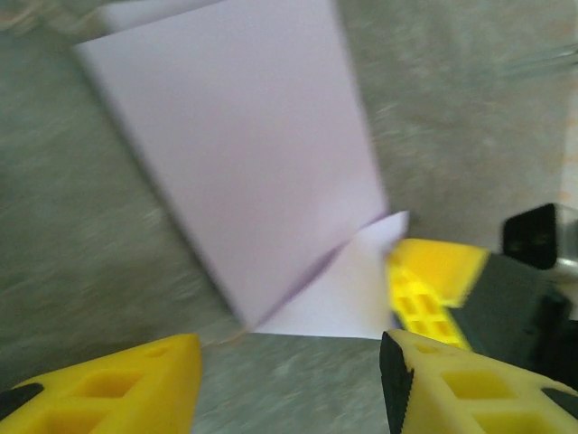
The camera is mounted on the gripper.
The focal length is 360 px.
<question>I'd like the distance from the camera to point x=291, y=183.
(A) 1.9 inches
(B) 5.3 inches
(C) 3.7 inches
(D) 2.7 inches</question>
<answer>B</answer>
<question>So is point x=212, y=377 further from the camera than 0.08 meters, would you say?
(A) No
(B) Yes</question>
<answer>B</answer>
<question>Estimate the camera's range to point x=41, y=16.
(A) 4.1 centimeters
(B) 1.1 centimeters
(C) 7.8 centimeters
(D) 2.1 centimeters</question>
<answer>C</answer>
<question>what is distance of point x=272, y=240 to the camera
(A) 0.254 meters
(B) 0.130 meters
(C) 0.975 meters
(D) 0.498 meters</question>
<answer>B</answer>
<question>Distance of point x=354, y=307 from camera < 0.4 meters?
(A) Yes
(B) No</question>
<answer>A</answer>
